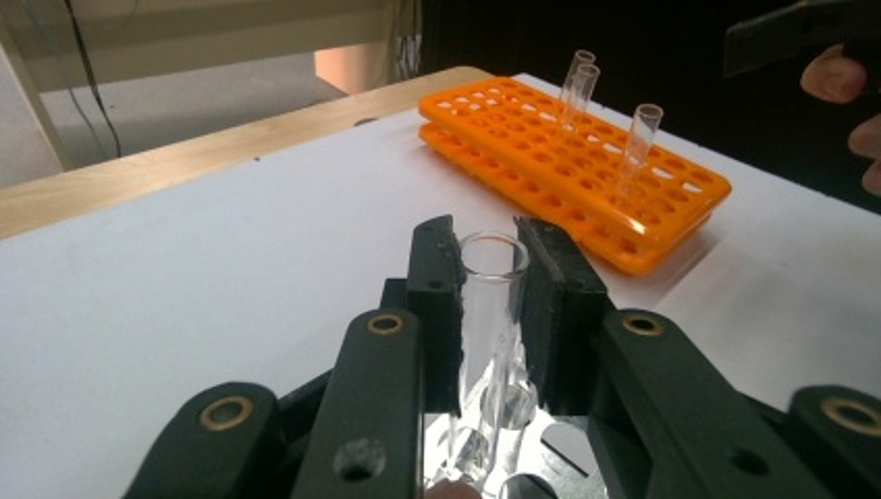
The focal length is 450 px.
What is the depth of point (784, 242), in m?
0.375
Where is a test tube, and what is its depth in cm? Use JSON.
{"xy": [649, 113], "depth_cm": 26.6}
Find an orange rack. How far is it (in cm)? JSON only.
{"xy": [493, 129], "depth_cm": 37.3}
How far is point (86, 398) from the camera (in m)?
0.216
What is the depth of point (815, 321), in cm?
30.7
